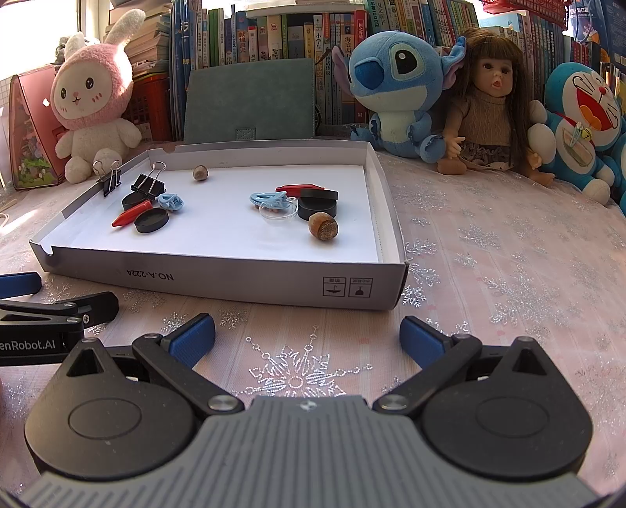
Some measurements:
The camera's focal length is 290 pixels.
Query: Figure out whether point <349, 52> or point <500, 322> is nearer the camera.
Result: point <500, 322>
Query: What's the z-distance of point <405, 399> from the camera?
Result: 5.7 cm
Query: What margin of depth does point <335, 160> have over point <207, 350>?
Result: 20.4 cm
